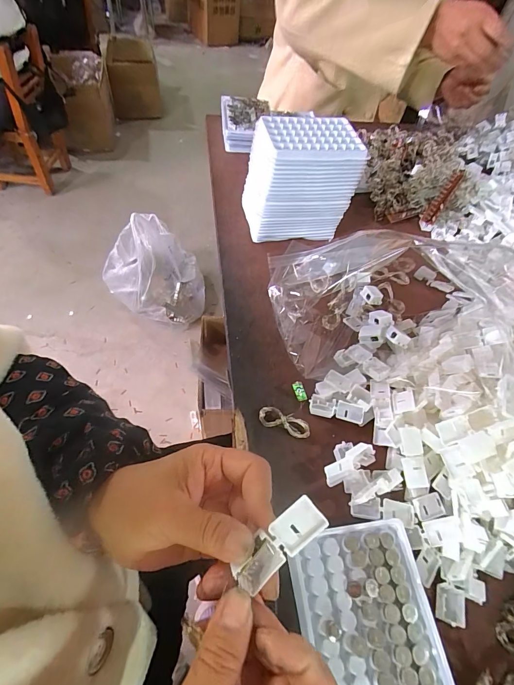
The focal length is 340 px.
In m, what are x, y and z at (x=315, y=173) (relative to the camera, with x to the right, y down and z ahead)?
(0.074, -0.214, 0.431)

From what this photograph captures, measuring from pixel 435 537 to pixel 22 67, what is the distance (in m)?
1.863

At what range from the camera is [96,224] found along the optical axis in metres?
1.477

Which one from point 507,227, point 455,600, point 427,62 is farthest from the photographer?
point 427,62

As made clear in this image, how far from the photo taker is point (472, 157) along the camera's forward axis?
718mm

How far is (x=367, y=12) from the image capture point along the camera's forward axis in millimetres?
582

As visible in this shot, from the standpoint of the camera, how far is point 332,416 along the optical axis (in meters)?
0.358

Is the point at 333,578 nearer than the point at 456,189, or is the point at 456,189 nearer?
the point at 333,578

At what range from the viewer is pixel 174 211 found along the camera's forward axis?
1.631m

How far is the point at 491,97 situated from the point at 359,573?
3.184ft

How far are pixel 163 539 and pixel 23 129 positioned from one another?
173.5 centimetres

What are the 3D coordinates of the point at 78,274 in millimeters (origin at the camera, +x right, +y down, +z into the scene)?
(-732, -280, 1397)

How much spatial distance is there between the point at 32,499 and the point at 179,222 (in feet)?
5.260

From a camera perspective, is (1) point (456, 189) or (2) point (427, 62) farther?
(2) point (427, 62)

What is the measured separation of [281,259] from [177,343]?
0.866 m

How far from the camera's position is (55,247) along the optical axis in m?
1.446

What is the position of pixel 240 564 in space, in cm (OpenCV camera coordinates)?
(-0.9, 11.5, 17.6)

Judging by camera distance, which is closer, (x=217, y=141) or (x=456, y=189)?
(x=456, y=189)

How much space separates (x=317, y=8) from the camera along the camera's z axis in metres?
0.596

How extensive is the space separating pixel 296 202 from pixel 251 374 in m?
0.246

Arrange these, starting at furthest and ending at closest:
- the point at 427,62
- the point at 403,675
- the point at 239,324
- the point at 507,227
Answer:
the point at 427,62 > the point at 507,227 > the point at 239,324 > the point at 403,675

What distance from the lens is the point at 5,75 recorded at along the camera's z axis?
121.7 cm

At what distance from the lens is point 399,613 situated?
0.817 ft
